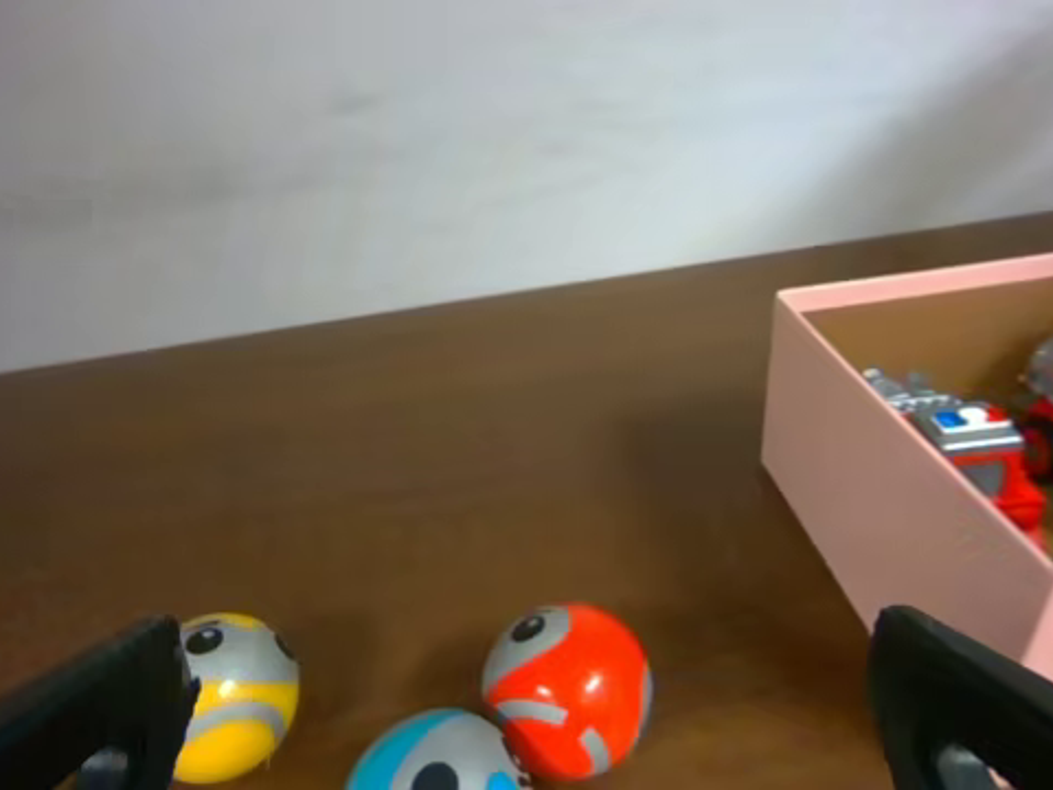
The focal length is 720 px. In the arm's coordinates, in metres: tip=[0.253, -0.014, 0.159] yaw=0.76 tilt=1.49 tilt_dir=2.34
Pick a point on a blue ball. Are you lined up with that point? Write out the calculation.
Blue ball: at (442, 753)
Spot straight below the gripper: below the picture
Offset right in the picture ≈ -0.038 m
Offset up in the picture ≈ 0.058 m
Picture right, in the arm's axes = (cos(yaw), sin(yaw)) = (cos(0.76), sin(0.76)) = (0.725, 0.689)
Picture up, in the arm's axes = (-sin(yaw), cos(yaw)) = (-0.689, 0.725)
Move = offset right × picture right + offset up × picture up = -0.038 × (0.725, 0.689) + 0.058 × (-0.689, 0.725) = (-0.068, 0.016) m
Goal = tip + move = (0.253, -0.014) + (-0.068, 0.016) = (0.185, 0.002) m
Length of the move = √((-0.068)² + 0.016²) = 0.070 m
Lined up (within 0.02 m)? 0.070 ≥ 0.02, so no
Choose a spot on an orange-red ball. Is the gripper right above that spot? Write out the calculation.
Orange-red ball: at (564, 666)
Spot straight below the gripper: below the picture
Offset right in the picture ≈ -0.002 m
Offset up in the picture ≈ 0.088 m
Picture right, in the arm's axes = (cos(yaw), sin(yaw)) = (cos(0.76), sin(0.76)) = (0.725, 0.689)
Picture up, in the arm's axes = (-sin(yaw), cos(yaw)) = (-0.689, 0.725)
Move = offset right × picture right + offset up × picture up = -0.002 × (0.725, 0.689) + 0.088 × (-0.689, 0.725) = (-0.062, 0.062) m
Goal = tip + move = (0.253, -0.014) + (-0.062, 0.062) = (0.191, 0.048) m
Length of the move = √((-0.062)² + 0.062²) = 0.088 m
Lined up (within 0.02 m)? 0.088 ≥ 0.02, so no
